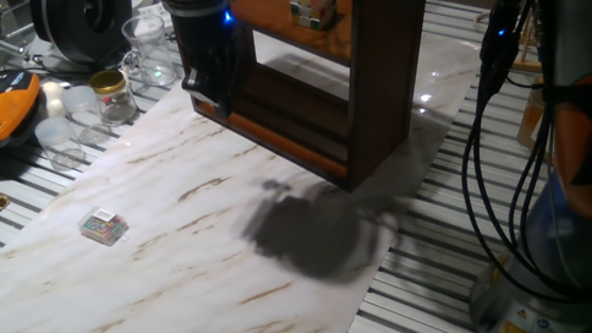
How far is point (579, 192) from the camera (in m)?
0.52
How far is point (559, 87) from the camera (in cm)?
50.1
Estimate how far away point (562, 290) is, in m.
0.67
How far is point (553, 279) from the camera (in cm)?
67.0
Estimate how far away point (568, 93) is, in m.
0.49
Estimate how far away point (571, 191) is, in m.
0.52
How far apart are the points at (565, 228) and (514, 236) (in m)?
0.16
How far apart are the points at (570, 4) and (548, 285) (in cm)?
34.2
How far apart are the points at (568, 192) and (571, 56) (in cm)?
12.4
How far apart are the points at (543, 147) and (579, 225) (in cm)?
8.2
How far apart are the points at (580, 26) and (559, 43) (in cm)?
2.4
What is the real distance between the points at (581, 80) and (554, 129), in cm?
5.2
